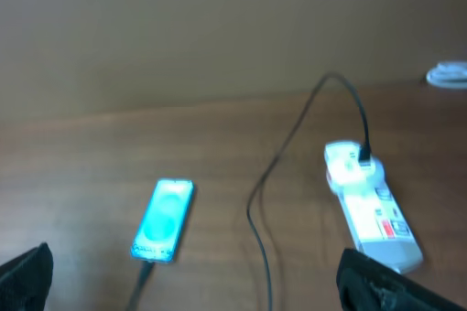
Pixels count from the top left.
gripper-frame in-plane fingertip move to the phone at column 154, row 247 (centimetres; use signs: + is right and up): [-6.2, -23.8]
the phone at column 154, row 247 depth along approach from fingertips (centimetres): 27.1
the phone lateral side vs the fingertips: left
